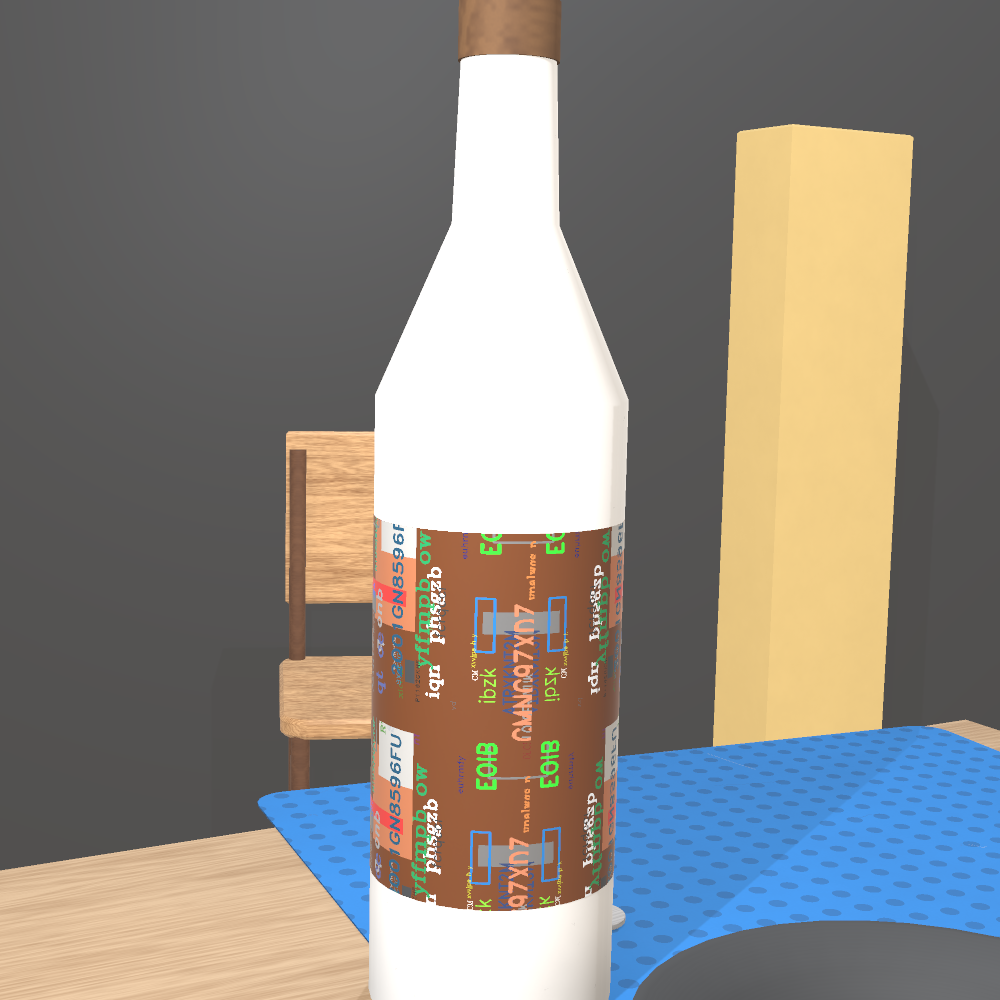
* **the surface at <557, 748> depth (from camera):** 449 millimetres
* **camera proximity the surface at <709, 914> vs the surface at <589, 923>:** the surface at <589, 923>
* **the surface at <364, 663>–the bottle near <498, 572> distance:** 2242 millimetres
* **measured distance the surface at <527, 768> to the surface at <589, 923>:** 56 millimetres
